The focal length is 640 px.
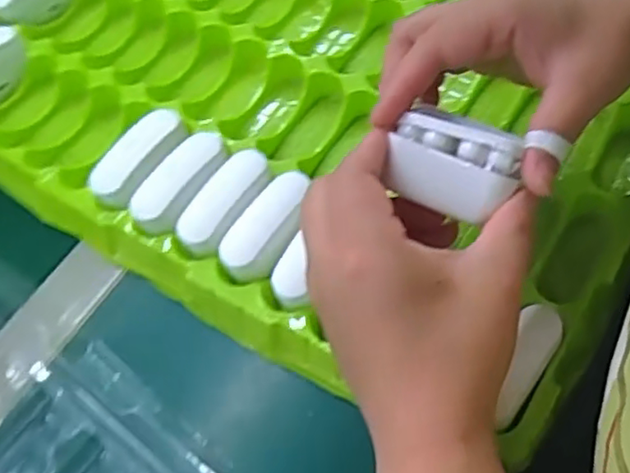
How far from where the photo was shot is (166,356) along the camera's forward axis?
37.6cm

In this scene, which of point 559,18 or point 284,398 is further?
point 284,398

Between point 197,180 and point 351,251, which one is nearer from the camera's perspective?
point 351,251

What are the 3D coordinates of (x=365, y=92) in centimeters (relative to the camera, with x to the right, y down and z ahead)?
(3.4, -9.2, 40.4)

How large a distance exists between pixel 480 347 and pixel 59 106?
0.33m

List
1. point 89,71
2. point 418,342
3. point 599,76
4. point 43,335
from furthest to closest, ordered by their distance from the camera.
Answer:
point 89,71 > point 43,335 > point 599,76 > point 418,342

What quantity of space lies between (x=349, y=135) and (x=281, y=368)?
0.15m

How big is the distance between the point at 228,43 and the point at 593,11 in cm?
25.4

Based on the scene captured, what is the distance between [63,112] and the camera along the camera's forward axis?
0.45 meters

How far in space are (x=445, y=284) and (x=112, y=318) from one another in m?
0.21

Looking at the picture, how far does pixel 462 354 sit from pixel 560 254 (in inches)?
5.76

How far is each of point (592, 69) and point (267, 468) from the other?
249 mm

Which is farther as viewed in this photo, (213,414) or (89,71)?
(89,71)

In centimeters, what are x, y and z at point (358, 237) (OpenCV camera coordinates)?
(1.8, 0.0, 25.3)

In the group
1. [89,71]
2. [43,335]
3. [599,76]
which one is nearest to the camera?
[599,76]

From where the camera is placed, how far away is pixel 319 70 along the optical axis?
414mm

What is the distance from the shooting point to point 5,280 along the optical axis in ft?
1.36

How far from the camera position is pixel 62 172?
41.6 centimetres

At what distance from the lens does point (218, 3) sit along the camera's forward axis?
46.5 centimetres

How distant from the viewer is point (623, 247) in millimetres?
326

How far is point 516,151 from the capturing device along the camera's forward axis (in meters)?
0.28

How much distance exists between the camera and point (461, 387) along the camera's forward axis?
0.793 ft

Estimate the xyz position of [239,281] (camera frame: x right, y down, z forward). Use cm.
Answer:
(-3.8, 2.3, 36.0)
